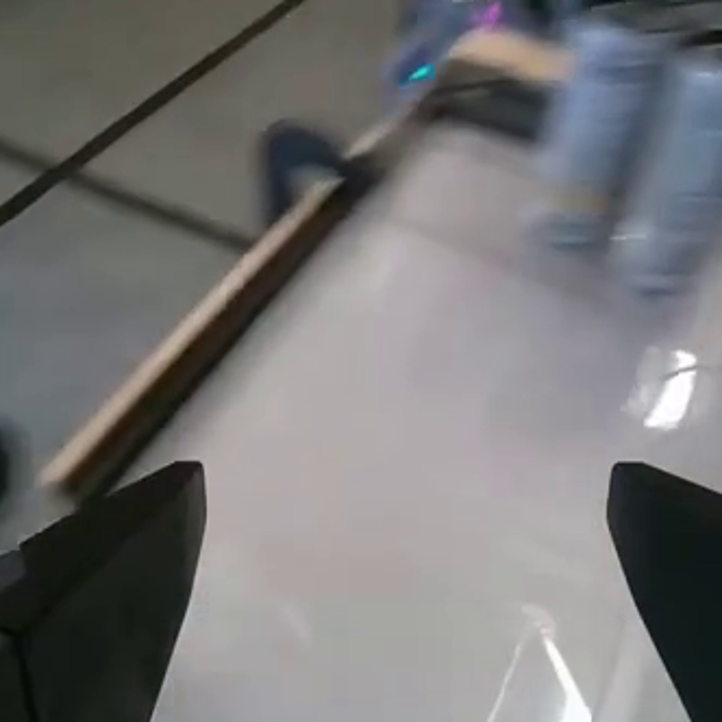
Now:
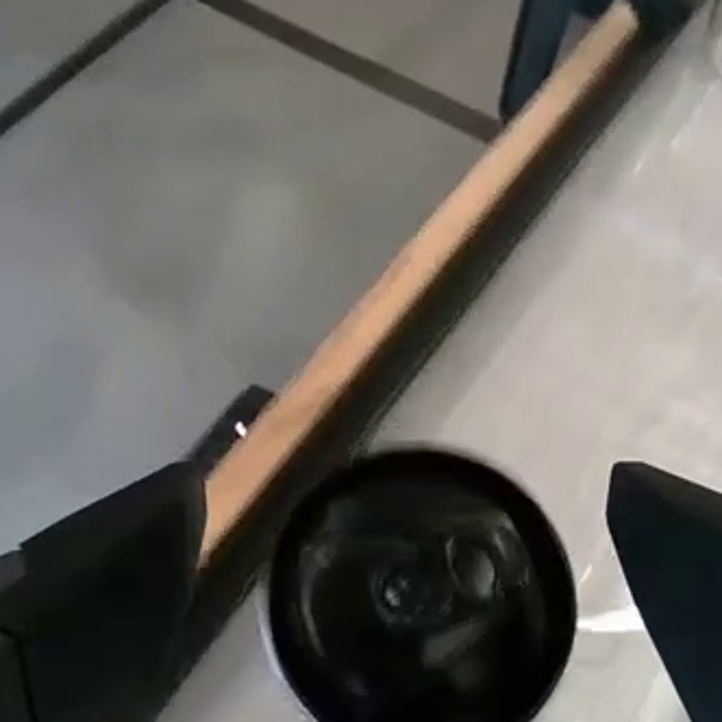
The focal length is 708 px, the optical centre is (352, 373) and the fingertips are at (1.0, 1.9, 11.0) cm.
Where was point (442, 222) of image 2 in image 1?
[172, 337]
